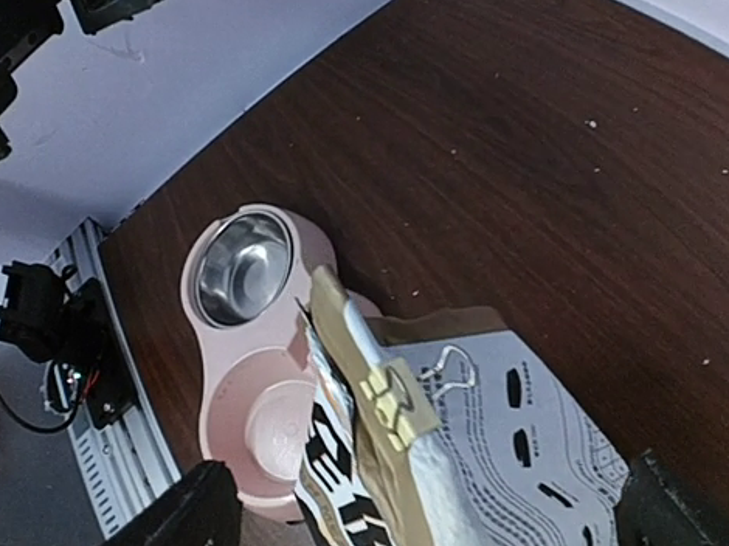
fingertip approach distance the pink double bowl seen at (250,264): 0.376 m
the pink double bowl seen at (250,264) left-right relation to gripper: Left
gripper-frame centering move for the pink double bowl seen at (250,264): 0.169 m to the left and 0.164 m down
